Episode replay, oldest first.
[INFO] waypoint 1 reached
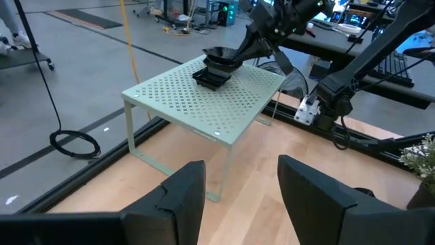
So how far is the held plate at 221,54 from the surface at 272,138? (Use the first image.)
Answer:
Going straight from the held plate at 221,54 to the surface at 272,138 covers 10.1 inches.
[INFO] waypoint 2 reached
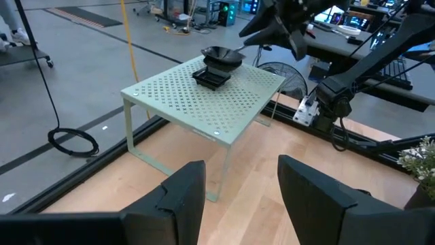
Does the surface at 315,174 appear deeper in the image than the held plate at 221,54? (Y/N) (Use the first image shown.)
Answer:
N
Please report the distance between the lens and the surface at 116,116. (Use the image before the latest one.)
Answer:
Looking through the camera, the surface at 116,116 is about 76.1 inches away.
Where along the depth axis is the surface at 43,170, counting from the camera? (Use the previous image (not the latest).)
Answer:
Relative to the camera, the surface at 43,170 sits at a depth of 54.9 inches.
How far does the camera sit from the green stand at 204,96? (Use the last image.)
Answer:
The z-distance from the camera to the green stand at 204,96 is 16.8 inches.
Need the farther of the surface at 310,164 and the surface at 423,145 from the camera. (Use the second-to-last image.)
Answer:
As for the surface at 310,164 and the surface at 423,145, the farther away is the surface at 310,164.
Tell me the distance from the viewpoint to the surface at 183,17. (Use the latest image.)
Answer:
Looking through the camera, the surface at 183,17 is about 165.9 inches away.
